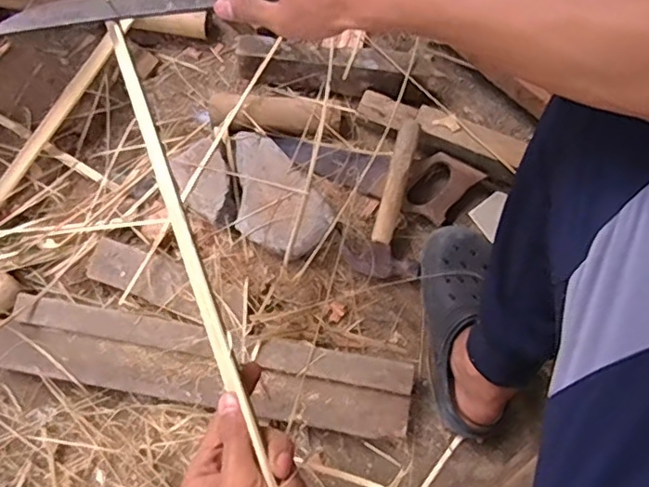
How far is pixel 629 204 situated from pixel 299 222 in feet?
1.477

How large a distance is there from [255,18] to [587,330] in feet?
1.129

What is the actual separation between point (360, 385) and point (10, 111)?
66.5 centimetres

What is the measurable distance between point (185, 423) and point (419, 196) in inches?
18.15

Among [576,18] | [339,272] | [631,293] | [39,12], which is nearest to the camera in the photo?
[576,18]

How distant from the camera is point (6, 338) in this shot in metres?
0.779

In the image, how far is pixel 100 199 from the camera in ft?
2.801

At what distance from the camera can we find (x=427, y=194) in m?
0.866

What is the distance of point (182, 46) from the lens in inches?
36.07

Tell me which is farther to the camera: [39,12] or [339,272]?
[339,272]

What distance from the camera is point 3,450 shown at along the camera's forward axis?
799 mm

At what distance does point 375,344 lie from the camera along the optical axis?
826 millimetres

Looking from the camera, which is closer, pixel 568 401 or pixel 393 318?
pixel 568 401

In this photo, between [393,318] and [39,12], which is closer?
[39,12]

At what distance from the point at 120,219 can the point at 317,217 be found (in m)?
0.286

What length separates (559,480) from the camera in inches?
16.55

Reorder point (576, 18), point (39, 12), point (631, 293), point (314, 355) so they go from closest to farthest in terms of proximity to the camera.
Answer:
point (576, 18)
point (631, 293)
point (39, 12)
point (314, 355)

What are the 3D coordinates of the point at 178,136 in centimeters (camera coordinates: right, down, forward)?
(-21.8, -16.0, 87.7)

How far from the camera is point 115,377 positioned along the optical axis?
777 mm

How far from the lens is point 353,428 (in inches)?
30.18

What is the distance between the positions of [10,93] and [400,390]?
0.727 meters

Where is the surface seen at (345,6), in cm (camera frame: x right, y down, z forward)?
(1.6, -17.6, 44.0)

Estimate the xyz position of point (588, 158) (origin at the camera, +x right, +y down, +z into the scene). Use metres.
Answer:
(0.190, -0.061, 0.429)
